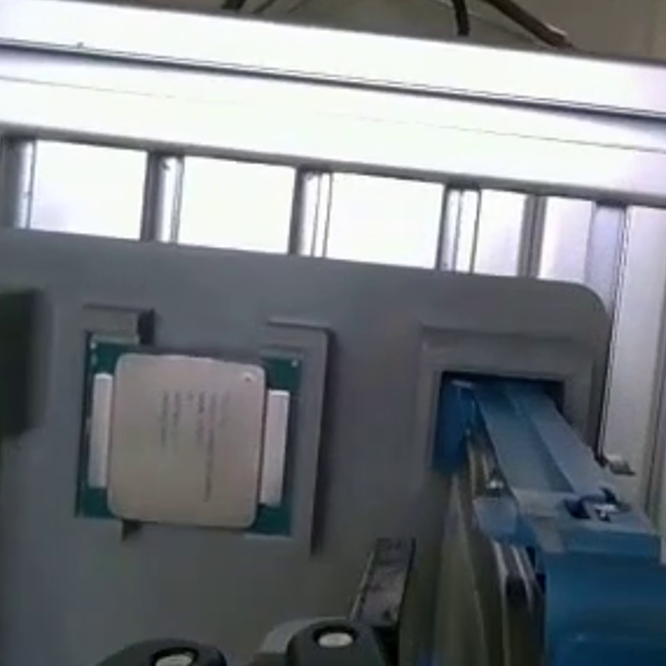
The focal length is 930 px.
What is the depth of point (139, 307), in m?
0.232
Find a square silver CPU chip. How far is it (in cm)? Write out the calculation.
Position in the image: (188, 414)
Edge pixels: (179, 522), (192, 356)
Size in the image = sqrt((192 - 179)^2 + (522 - 356)^2) = 167 px
Actual size ≈ 4.0 cm
Depth = focal length * actual size / size in the image = 930 * 4.0 / 167 = 22.3 cm
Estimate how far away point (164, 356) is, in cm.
22.6
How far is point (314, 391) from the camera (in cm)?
22.9
